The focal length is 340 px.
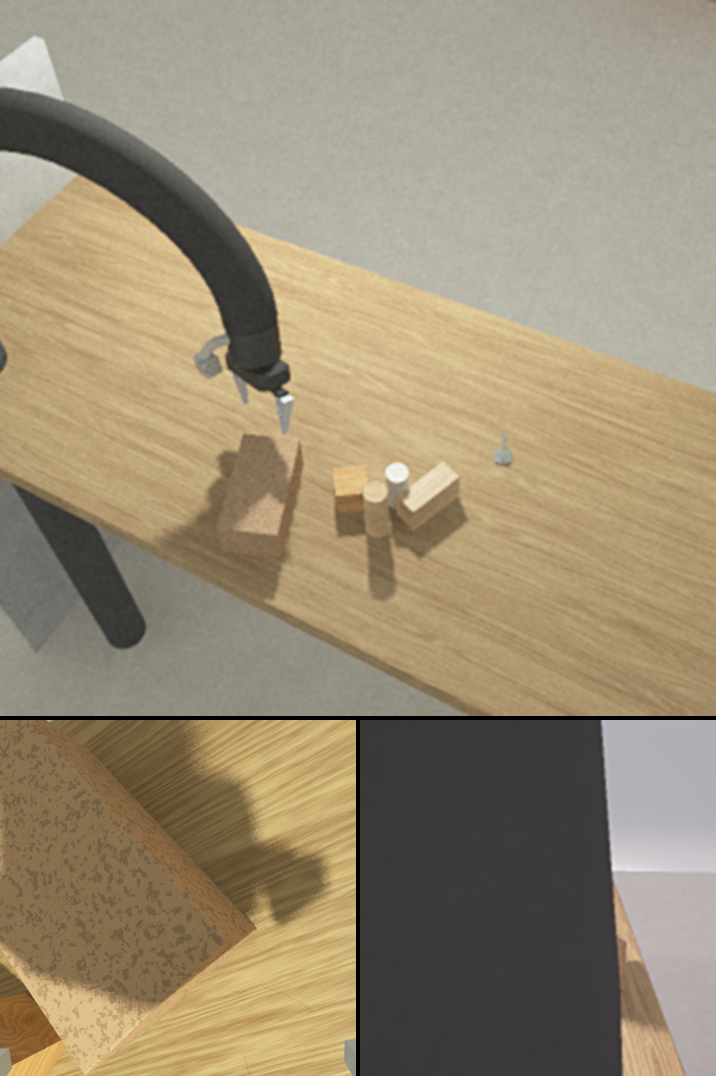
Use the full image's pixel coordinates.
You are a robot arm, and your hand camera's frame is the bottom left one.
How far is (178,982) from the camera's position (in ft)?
0.372

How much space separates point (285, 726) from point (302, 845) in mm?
57

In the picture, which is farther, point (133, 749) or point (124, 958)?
point (133, 749)

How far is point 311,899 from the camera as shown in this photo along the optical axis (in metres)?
0.151

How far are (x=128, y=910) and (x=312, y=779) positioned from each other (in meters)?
0.103

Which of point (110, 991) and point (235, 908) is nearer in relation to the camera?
point (110, 991)

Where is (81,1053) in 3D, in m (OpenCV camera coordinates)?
(-0.036, 0.057, 0.128)

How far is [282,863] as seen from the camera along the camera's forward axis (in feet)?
0.513

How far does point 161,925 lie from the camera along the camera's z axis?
11.6 cm

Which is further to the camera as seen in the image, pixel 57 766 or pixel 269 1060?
pixel 269 1060

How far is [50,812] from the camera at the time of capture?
136 mm

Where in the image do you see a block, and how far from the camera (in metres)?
(13,1032), 0.182 metres

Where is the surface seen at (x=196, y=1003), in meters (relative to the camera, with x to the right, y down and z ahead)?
(0.009, 0.053, 0.171)

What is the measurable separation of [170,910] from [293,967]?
0.073m

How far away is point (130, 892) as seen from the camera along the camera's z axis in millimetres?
121

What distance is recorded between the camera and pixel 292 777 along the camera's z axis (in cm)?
15.6

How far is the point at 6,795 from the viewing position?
145 mm

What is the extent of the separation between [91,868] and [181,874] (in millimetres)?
34

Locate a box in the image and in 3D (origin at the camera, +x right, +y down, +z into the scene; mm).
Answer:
(84,888), at (-35, -3, 129)
